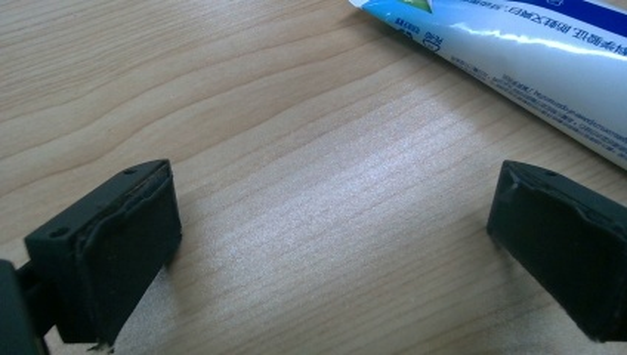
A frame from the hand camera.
Estimate the distance between the camera and the spot at pixel (318, 61). I need it in cm. No need to be exact. Format: JSON
Answer: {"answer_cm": 12}
Order the spot at pixel (364, 161) and the spot at pixel (550, 228) by distance to the camera: which is closest? Format: JSON
Answer: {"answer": "spot at pixel (550, 228)"}
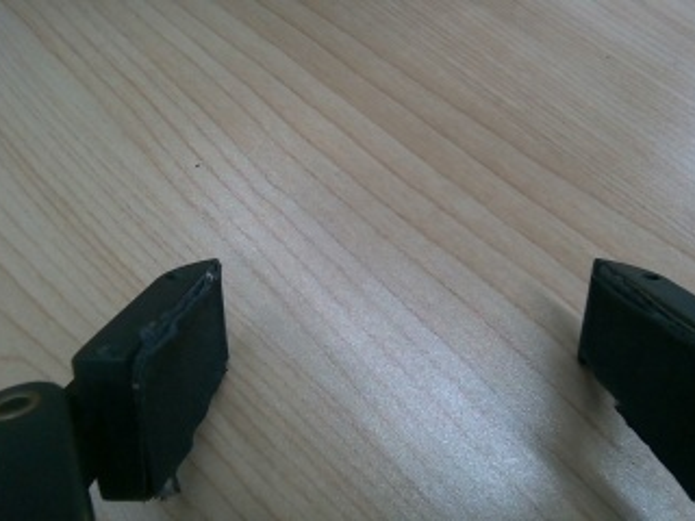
Estimate the distance between the camera and the spot at pixel (624, 196). I need it in cm. No need to be exact. Format: JSON
Answer: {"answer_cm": 12}
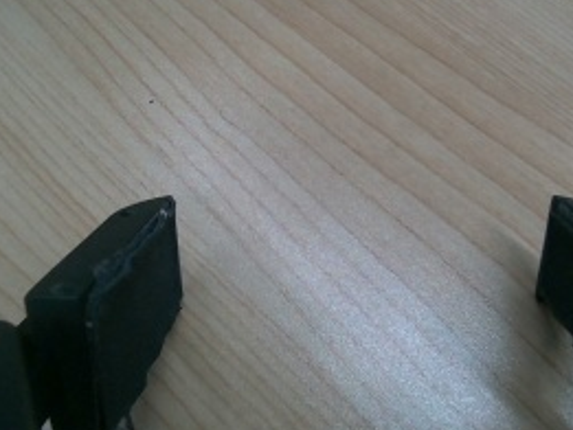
Estimate the distance between the camera and the spot at pixel (466, 389). I need it in cm. No need to be exact. Format: JSON
Answer: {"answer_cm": 9}
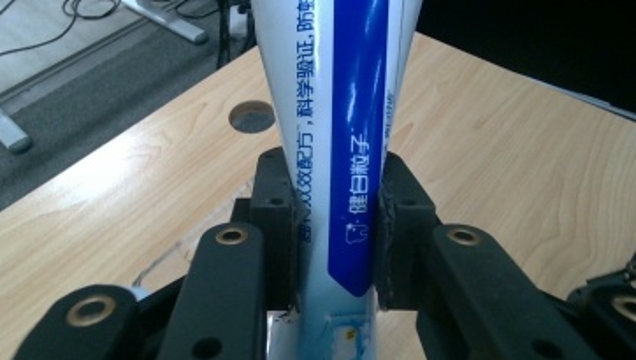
Estimate the distance between the camera and the spot at pixel (28, 88). I need it in cm. No need to be exact. Format: JSON
Answer: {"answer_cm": 128}
